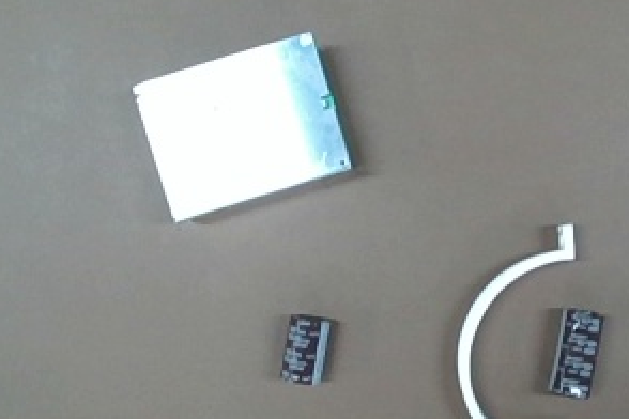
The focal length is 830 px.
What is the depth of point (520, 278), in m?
0.61
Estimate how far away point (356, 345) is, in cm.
61.8
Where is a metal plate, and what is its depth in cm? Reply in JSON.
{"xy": [242, 127], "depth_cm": 57.4}
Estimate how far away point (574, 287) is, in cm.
61.5
